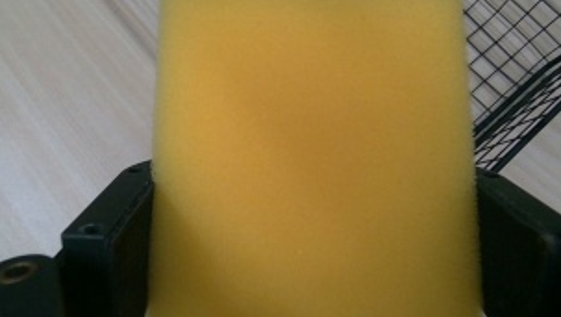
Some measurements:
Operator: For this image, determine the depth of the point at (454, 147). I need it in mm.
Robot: 81 mm.
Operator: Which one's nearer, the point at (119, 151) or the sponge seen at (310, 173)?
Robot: The sponge seen at (310, 173).
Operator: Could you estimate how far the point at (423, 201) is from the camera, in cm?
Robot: 7.9 cm.
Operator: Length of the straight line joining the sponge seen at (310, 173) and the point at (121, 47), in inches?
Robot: 7.7 in.
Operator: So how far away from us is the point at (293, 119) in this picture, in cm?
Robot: 7.9 cm.
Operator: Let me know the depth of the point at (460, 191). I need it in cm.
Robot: 8.1 cm.
